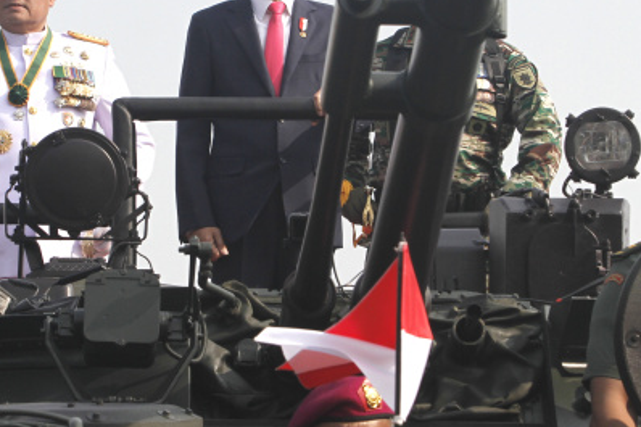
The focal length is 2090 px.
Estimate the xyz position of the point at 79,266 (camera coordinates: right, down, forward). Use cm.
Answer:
(-98, 22, 850)

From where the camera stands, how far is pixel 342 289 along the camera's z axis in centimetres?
830

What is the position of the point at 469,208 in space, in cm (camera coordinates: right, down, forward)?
(72, -2, 1008)

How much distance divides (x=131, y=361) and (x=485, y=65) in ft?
9.63

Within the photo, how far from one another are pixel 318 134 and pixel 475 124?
1016 millimetres

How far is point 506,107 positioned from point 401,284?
406cm

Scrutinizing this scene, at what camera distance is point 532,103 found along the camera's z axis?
983 centimetres

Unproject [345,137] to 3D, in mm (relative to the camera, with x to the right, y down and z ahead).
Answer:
(78, -236, 6505)

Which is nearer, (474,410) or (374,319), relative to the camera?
(374,319)

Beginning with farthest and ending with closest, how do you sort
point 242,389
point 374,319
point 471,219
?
point 471,219
point 242,389
point 374,319

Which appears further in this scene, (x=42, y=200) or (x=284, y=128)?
(x=284, y=128)

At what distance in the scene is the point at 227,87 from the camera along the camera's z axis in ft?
34.9

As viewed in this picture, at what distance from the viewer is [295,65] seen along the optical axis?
10.6 metres

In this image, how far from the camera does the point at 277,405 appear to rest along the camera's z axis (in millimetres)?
7922

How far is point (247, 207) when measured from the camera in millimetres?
10343

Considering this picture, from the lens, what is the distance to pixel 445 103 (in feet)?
20.4

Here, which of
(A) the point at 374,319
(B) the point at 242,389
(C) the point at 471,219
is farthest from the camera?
(C) the point at 471,219

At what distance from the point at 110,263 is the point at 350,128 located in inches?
84.2

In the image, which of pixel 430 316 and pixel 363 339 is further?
pixel 430 316

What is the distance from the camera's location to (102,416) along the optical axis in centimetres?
641

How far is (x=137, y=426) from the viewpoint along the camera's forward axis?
645 centimetres

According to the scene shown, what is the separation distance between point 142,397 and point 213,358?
315 mm

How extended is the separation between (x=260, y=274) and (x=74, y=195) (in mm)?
2288
